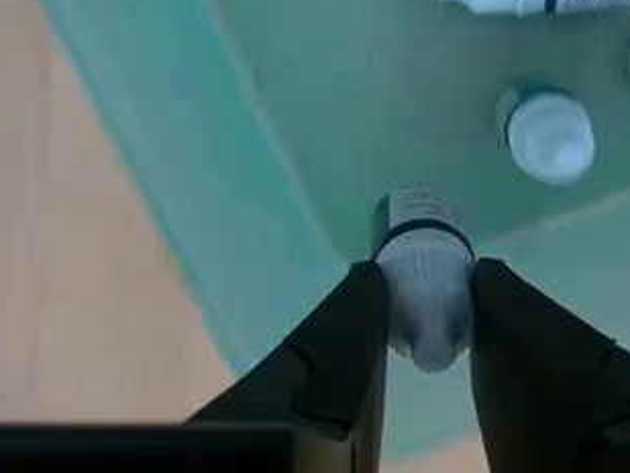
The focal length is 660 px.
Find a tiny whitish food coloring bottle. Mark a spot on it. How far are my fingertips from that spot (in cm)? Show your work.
Where the fingertips would meet: at (431, 296), depth ≈ 11.0 cm
Tiny whitish food coloring bottle: at (425, 259), depth ≈ 9.8 cm
Forward = object depth - fingertip depth = 9.8 - 11.0 = -1.2 cm
Right of the fingertips ≈ -0.2 cm
Down from the fingertips ≈ -0.7 cm
Total distance = sqrt(forward^2 + right^2 + down^2) = sqrt((-1.2)^2 + (-0.2)^2 + (-0.7)^2) = 1.4 cm
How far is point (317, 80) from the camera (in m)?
0.175
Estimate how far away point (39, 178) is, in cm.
19.1
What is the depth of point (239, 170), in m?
0.184
